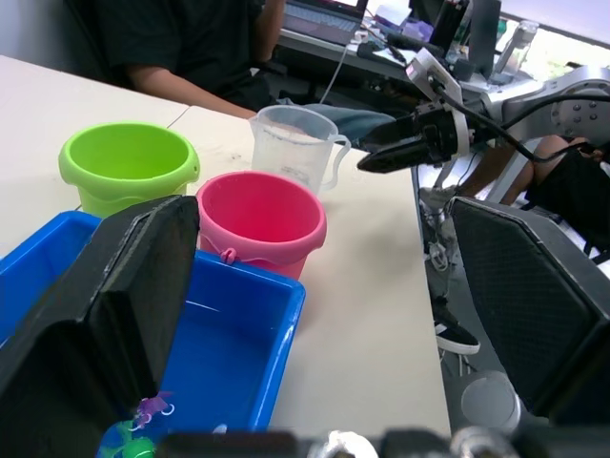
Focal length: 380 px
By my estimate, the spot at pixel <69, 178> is 31 cm from the camera.
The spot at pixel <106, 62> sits 89 cm from the camera.
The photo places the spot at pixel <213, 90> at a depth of 95 cm.
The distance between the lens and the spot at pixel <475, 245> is 9 cm.
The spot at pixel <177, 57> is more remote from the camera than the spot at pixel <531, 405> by 83 cm.
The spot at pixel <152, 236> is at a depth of 7 cm.
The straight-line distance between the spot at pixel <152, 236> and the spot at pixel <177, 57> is 96 cm.
